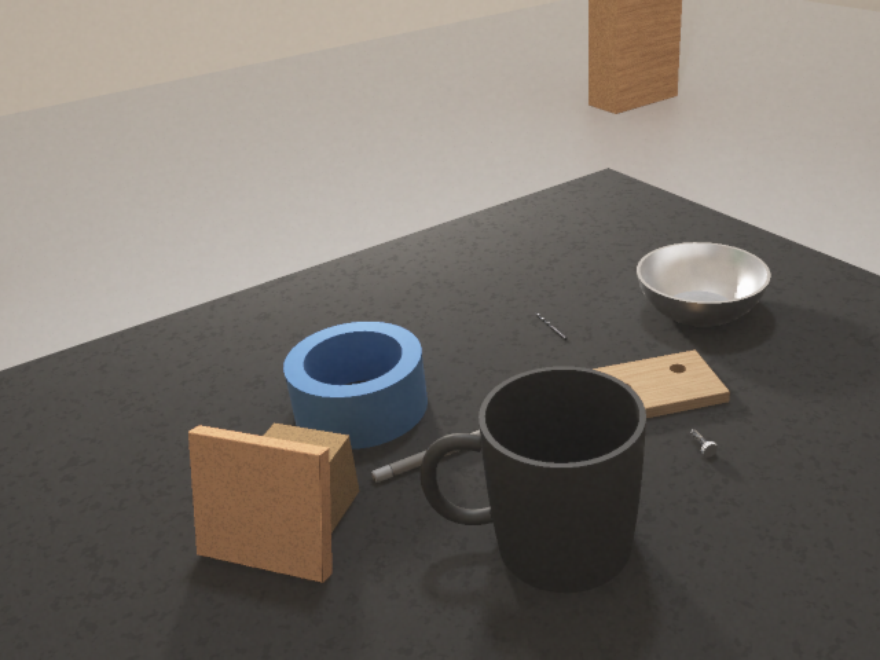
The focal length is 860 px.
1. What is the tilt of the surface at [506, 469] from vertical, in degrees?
about 1°
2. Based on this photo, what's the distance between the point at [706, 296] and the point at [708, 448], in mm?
about 228 mm
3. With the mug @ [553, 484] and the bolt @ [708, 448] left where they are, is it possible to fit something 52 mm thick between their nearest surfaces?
yes
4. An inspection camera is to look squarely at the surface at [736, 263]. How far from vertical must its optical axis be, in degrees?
about 69°
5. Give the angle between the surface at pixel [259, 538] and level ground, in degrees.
about 74°
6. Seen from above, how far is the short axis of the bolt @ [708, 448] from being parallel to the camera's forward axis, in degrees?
about 74°
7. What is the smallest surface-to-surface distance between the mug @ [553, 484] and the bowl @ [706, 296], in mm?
about 207 mm
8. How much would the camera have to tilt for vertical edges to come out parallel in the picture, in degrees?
about 31°
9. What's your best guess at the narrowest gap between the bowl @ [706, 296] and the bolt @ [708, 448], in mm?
about 131 mm
